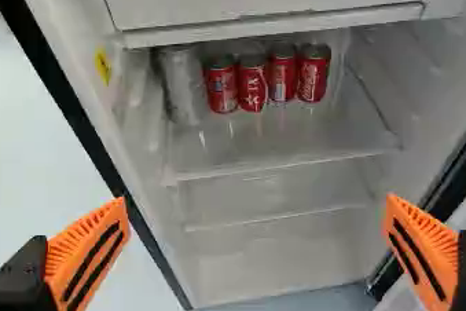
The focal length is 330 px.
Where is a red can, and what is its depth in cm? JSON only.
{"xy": [315, 57], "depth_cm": 57.4}
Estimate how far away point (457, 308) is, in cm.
11.6
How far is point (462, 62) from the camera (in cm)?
38.6
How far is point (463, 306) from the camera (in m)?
0.11
